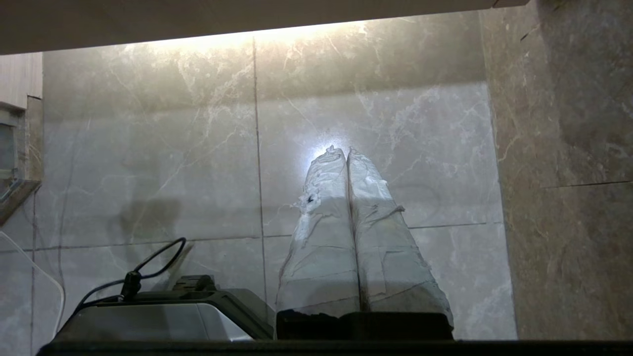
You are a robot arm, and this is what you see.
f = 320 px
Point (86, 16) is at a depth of 52.6 centimetres.
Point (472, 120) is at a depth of 76.3 centimetres.
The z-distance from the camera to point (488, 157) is 75.2 centimetres.
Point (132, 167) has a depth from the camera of 81.0 centimetres.
